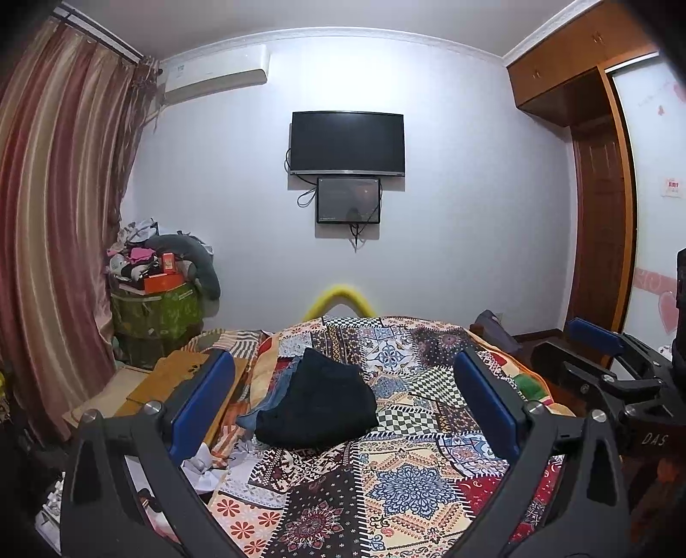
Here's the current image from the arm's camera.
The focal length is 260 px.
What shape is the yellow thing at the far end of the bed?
A curved arch
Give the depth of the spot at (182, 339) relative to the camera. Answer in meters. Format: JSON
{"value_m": 1.40}
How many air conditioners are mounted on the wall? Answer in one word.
One
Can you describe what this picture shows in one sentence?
A bedroom seen between gripper jaws, with dark folded clothing on a patterned bedspread, screens on the far wall, a striped curtain on the left and a wooden wardrobe on the right.
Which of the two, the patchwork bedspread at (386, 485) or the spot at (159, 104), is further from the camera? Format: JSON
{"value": "spot at (159, 104)"}
